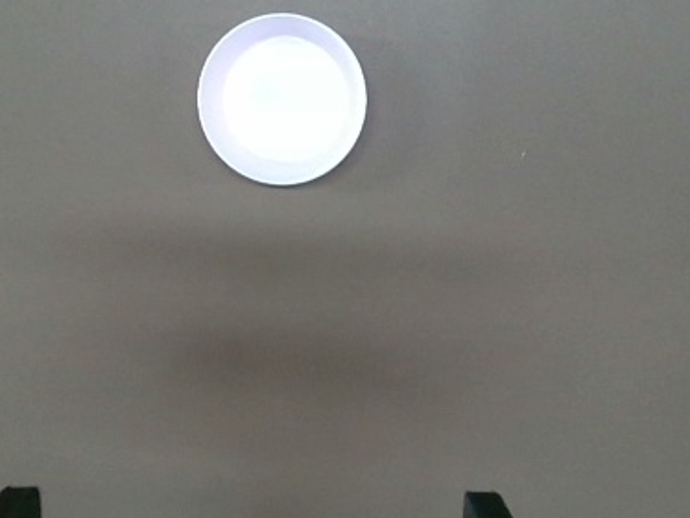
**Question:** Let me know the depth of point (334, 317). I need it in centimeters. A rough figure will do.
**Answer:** Looks like 58 centimeters.

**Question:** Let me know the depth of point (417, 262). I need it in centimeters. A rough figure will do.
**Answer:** Looks like 57 centimeters.

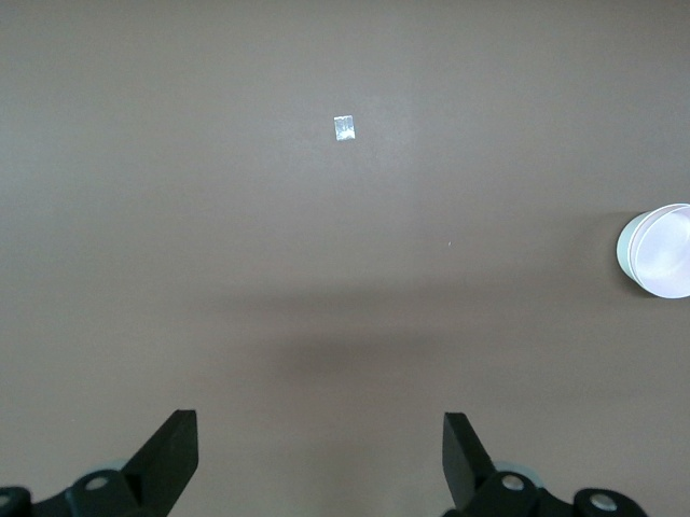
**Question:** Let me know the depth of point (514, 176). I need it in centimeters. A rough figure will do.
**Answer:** Looks like 55 centimeters.

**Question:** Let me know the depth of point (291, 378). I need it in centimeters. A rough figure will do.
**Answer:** Looks like 60 centimeters.

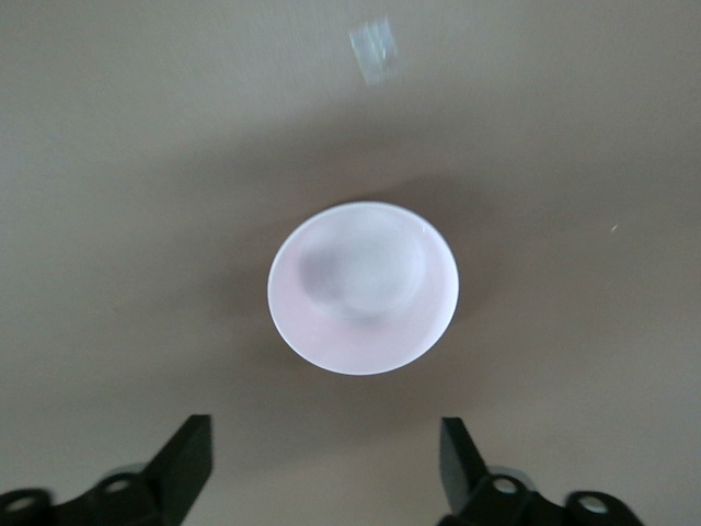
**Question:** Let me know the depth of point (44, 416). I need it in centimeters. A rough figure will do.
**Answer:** Looks like 34 centimeters.

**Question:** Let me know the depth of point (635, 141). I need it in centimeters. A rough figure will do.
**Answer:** Looks like 28 centimeters.

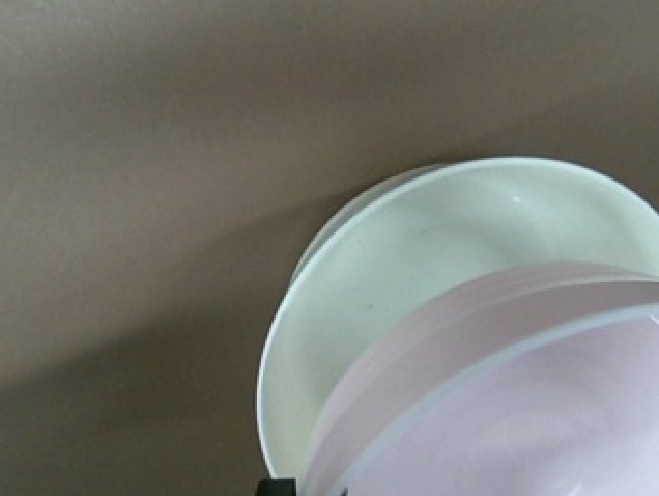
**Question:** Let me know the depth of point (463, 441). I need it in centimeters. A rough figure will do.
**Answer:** Looks like 18 centimeters.

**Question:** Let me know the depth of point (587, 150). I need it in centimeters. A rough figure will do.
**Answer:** Looks like 25 centimeters.

